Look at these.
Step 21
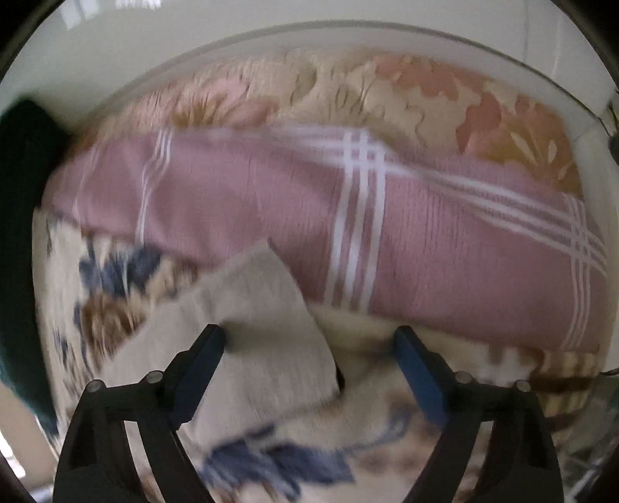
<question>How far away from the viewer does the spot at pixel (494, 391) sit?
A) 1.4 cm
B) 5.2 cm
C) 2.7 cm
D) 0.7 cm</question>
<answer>B) 5.2 cm</answer>
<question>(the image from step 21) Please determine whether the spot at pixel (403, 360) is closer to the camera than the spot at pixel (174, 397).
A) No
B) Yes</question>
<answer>A) No</answer>
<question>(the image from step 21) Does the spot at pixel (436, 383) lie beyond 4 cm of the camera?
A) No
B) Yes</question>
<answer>B) Yes</answer>
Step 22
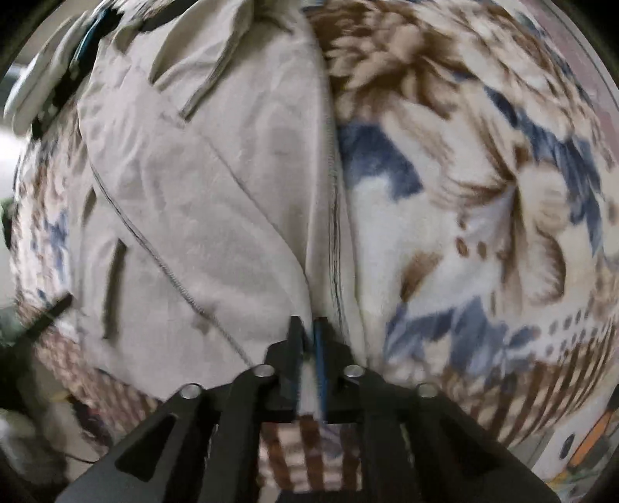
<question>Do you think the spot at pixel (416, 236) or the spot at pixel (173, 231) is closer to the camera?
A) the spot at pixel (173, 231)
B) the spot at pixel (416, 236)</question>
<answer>B) the spot at pixel (416, 236)</answer>
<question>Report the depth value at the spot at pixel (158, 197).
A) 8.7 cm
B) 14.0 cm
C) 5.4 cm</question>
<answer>B) 14.0 cm</answer>
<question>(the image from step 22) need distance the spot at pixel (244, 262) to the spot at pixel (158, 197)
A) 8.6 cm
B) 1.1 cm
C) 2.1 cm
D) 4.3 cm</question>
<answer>A) 8.6 cm</answer>
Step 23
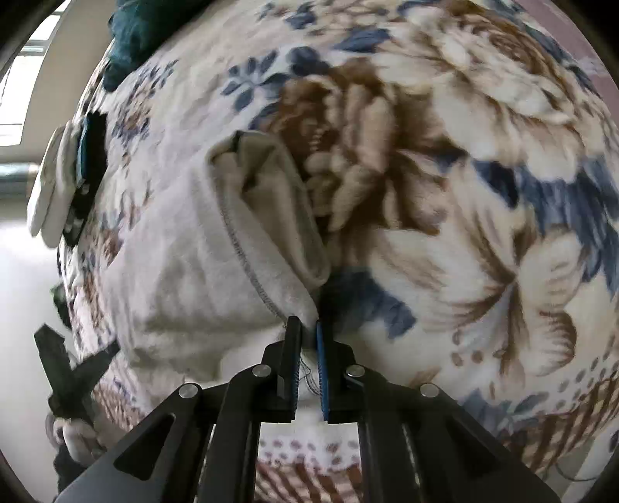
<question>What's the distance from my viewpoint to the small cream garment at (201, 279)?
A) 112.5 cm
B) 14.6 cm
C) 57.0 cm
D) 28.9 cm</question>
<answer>B) 14.6 cm</answer>
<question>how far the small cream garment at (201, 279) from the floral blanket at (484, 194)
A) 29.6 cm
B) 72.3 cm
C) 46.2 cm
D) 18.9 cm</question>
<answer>D) 18.9 cm</answer>
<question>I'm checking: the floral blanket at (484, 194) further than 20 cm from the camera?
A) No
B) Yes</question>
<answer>A) No</answer>
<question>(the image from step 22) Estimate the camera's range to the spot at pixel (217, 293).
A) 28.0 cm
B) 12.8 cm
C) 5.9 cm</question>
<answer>B) 12.8 cm</answer>
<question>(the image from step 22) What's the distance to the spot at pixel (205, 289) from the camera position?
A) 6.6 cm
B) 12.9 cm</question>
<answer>B) 12.9 cm</answer>
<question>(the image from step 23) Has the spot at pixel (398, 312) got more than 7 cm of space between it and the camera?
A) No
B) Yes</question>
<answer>B) Yes</answer>
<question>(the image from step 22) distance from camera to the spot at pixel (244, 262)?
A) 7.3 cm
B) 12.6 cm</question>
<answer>B) 12.6 cm</answer>
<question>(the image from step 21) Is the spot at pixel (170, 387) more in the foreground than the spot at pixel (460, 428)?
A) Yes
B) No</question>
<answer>B) No</answer>
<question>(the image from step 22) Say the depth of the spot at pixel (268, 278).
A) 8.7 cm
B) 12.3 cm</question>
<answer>B) 12.3 cm</answer>
